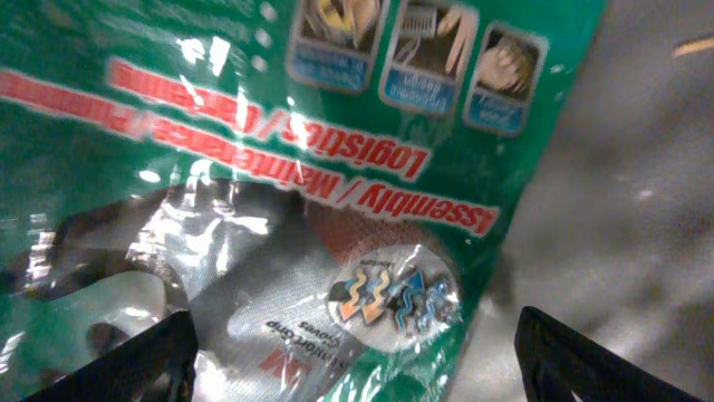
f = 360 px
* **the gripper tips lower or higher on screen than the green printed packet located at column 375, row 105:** lower
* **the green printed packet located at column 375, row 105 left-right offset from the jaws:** right by 0.5 cm
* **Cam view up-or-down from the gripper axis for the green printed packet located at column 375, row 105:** up
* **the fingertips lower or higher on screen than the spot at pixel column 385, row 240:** lower
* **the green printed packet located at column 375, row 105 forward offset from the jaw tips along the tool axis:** 0.9 cm
